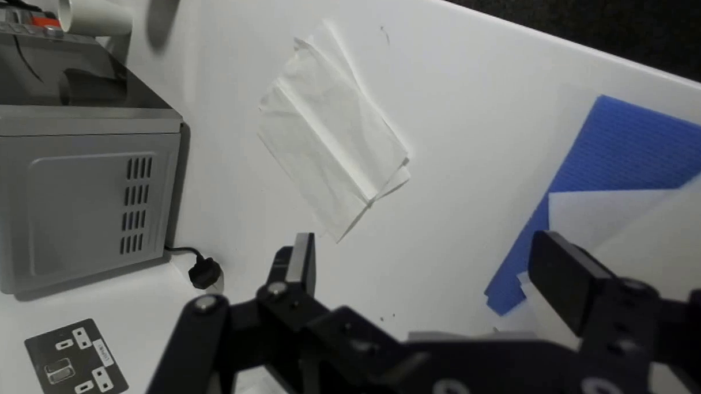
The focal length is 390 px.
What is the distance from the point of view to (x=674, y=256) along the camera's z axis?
0.855ft

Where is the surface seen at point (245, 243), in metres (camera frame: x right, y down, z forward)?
(-0.158, 0.071, 0.590)

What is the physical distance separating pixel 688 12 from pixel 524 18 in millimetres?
356

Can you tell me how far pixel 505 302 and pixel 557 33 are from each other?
3.273 feet

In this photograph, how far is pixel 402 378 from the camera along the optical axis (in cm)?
7.4

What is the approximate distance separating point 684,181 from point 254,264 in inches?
19.55

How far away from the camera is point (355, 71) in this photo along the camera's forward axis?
16.37 inches

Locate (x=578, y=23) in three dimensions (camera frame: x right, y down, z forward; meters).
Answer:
(0.594, -0.452, 1.042)

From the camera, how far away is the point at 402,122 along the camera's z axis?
15.27 inches

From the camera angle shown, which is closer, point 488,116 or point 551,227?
point 551,227

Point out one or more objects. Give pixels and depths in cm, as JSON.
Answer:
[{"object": "loose napkins", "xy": [337, 133], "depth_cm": 44.0}, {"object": "mat", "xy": [631, 146], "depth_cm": 26.7}, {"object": "tabletop", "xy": [470, 99], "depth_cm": 34.2}]

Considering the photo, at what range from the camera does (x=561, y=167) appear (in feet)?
0.980

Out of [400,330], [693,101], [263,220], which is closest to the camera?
[693,101]

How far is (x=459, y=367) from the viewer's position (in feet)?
0.254

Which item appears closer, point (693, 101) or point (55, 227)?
point (693, 101)

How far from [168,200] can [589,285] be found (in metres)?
0.678

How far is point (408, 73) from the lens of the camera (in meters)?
0.376

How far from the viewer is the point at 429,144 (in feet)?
1.219
